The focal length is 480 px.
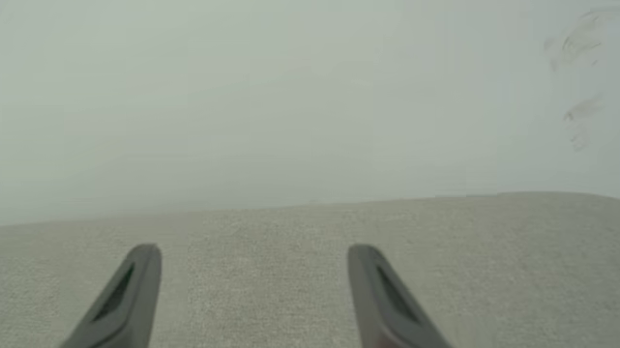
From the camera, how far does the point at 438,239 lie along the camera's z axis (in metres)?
0.43

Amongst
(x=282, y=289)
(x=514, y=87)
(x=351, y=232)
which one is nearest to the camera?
(x=282, y=289)

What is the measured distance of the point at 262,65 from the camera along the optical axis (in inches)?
24.49

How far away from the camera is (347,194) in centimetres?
69.8

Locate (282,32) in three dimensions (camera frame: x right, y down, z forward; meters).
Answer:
(-0.036, -0.174, 0.606)

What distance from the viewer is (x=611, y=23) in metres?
0.61

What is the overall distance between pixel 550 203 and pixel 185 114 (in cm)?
44.8

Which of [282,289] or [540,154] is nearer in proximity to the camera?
[282,289]

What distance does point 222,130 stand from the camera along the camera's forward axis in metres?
0.66

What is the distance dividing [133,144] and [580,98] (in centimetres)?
59.1

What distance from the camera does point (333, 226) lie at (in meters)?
0.46

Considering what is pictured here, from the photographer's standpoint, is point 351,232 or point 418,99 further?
point 418,99

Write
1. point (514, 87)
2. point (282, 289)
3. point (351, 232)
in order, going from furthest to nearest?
1. point (514, 87)
2. point (351, 232)
3. point (282, 289)

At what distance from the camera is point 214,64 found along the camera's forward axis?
0.62 m

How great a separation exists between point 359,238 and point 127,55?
1.296 feet

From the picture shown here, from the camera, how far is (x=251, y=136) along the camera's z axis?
66.1 cm

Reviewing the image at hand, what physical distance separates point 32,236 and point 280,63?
0.37 meters

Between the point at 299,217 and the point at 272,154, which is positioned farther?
the point at 272,154

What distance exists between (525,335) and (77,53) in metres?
0.59

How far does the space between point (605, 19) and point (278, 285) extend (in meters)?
0.51

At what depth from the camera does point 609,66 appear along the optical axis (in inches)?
24.95

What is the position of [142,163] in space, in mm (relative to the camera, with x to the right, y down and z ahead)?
(-245, -16, 673)

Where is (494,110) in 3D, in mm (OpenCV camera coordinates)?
(234, -79, 654)
